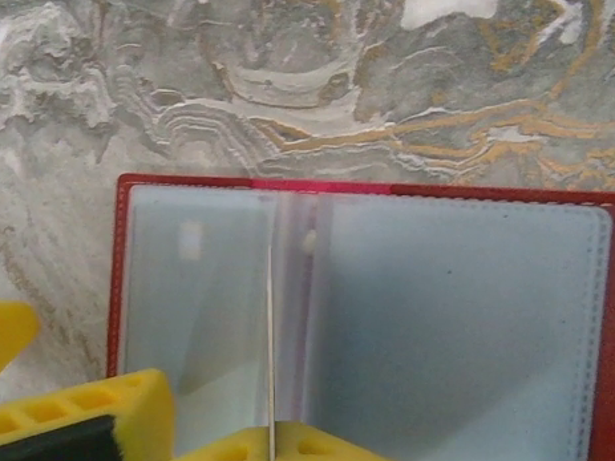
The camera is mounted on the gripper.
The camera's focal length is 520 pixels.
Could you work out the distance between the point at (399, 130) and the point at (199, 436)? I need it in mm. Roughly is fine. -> 111
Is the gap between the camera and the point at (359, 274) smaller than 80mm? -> No.
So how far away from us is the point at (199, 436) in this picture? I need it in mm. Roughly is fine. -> 161
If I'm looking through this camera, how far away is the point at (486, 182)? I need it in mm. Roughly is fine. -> 116
